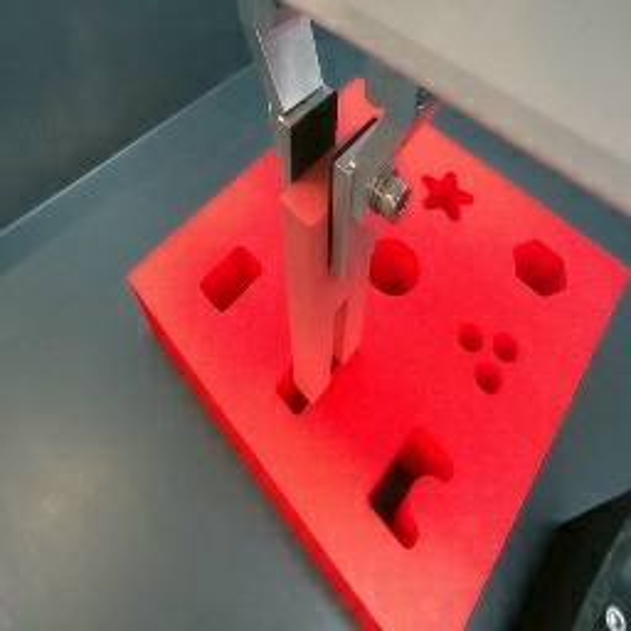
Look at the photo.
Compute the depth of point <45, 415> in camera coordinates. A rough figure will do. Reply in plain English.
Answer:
The image puts point <45, 415> at a depth of 25 cm.
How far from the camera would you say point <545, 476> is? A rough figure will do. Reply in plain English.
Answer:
Point <545, 476> has a depth from the camera of 24 cm.
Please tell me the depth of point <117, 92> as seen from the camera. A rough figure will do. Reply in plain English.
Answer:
From the lens, point <117, 92> is about 34 cm away.
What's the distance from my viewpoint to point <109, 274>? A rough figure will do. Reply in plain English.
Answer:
The scene depth at point <109, 274> is 30 cm.
